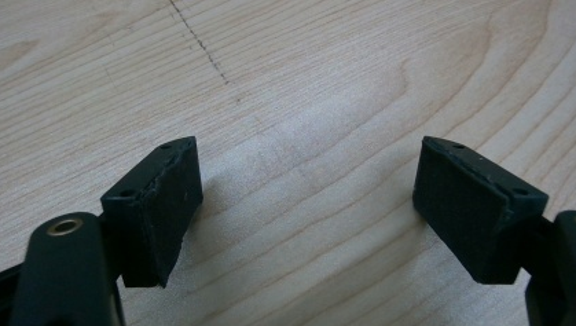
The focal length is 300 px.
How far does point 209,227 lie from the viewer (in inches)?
3.95

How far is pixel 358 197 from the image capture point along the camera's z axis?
4.13 inches

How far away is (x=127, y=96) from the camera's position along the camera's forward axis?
12.1 centimetres

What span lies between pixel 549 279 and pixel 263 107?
9.8 centimetres

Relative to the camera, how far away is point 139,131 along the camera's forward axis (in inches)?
4.53

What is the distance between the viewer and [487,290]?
0.092m

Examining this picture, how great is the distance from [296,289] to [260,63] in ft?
0.299

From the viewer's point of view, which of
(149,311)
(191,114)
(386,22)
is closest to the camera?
(149,311)

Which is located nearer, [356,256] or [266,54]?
[356,256]

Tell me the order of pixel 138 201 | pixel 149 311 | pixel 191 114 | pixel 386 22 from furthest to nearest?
pixel 386 22, pixel 191 114, pixel 149 311, pixel 138 201

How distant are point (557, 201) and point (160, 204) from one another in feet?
0.425

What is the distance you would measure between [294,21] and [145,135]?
3.33 inches

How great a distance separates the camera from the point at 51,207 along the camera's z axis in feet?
0.336

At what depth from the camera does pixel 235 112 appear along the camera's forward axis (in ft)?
0.390

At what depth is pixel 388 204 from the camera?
104mm

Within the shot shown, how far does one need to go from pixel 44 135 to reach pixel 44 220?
3.5 centimetres

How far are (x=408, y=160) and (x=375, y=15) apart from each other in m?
0.076

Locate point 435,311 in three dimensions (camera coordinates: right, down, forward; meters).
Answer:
(0.045, 0.045, 0.090)

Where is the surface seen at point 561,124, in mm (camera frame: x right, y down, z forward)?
(109, -15, 118)

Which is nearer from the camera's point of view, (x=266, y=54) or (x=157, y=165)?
(x=157, y=165)

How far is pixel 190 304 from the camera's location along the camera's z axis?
9.0 cm

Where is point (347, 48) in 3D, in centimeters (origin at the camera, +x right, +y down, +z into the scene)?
(2.6, -5.1, 13.3)
